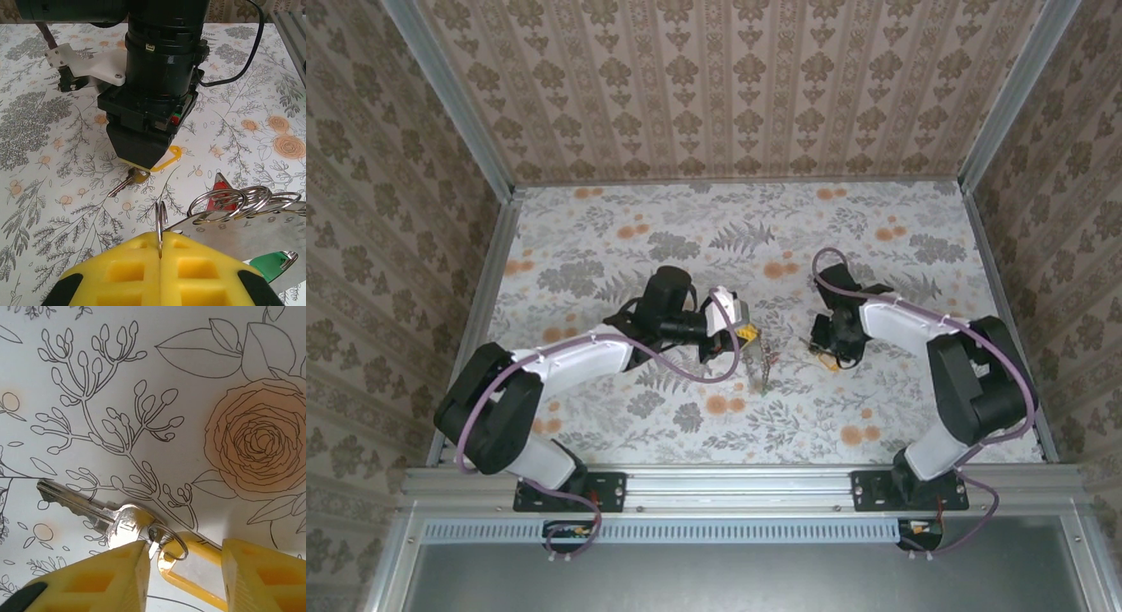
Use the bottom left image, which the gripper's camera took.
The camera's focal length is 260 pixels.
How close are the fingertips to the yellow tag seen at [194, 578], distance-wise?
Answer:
roughly 20mm
